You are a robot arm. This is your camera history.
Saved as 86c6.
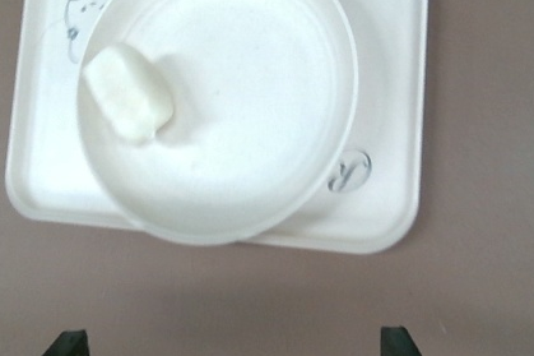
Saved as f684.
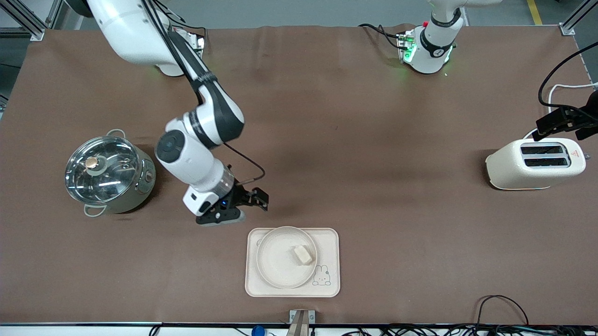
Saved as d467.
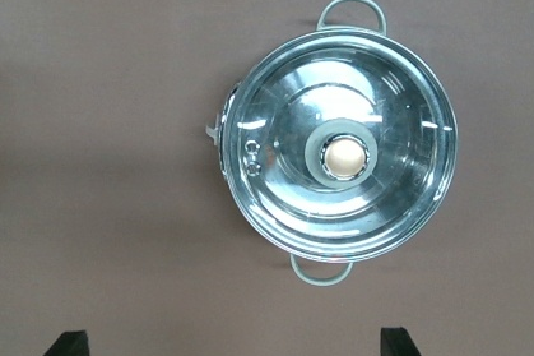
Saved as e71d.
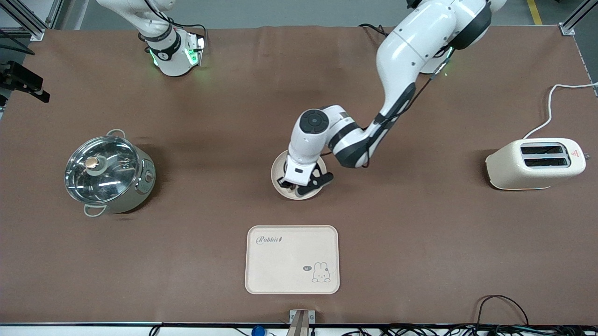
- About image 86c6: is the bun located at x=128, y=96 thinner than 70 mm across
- yes
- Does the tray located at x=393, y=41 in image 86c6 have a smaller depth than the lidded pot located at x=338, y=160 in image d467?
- yes
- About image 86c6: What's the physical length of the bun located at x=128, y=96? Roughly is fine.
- 62 mm
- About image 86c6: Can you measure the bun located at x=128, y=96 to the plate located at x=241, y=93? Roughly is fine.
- 73 mm
